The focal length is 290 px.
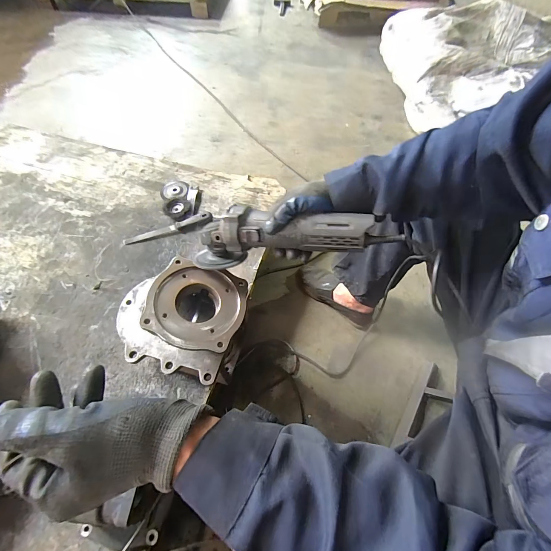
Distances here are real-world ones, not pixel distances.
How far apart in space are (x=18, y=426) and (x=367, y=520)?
9.31 inches

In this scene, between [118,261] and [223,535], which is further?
[118,261]

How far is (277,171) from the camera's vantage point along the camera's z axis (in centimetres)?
124.1

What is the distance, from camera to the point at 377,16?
200.8cm

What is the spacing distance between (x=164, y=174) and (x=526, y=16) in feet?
5.677

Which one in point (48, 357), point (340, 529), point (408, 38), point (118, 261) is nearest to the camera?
point (340, 529)

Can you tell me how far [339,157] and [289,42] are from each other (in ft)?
4.373

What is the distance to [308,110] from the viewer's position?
1500mm

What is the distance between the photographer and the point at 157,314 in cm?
46.2

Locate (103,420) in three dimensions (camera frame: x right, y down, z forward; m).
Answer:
(-0.115, 0.097, 0.195)

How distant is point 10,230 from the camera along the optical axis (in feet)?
2.937

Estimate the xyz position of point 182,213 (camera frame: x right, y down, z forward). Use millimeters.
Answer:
(-287, -191, 898)

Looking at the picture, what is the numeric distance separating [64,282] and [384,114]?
154.3 centimetres

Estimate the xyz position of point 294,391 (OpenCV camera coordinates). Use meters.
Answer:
(0.050, 0.306, 0.770)

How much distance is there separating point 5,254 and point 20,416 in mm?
903

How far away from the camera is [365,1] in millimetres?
1942

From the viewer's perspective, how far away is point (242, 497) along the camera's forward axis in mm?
199

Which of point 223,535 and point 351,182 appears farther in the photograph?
point 351,182

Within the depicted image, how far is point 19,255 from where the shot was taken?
0.839m

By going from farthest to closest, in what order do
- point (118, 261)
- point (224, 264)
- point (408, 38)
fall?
point (408, 38), point (118, 261), point (224, 264)

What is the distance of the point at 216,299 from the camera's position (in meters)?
0.505

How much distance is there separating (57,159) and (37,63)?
4.795ft

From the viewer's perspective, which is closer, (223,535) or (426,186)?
(223,535)
